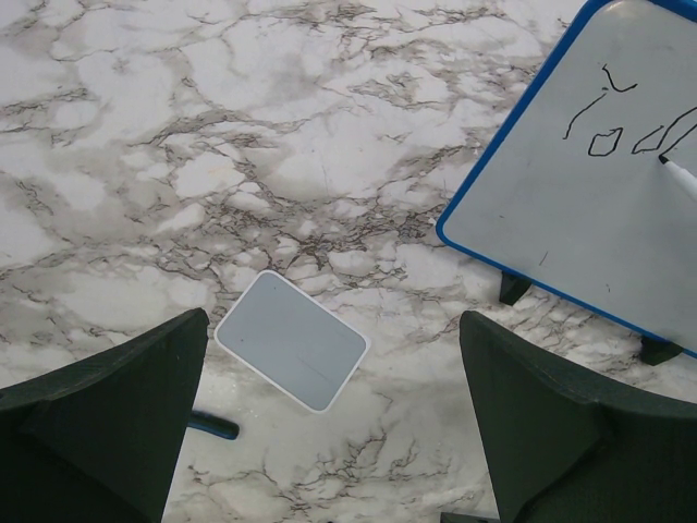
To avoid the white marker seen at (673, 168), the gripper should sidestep left.
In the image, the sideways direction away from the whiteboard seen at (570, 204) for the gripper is left.
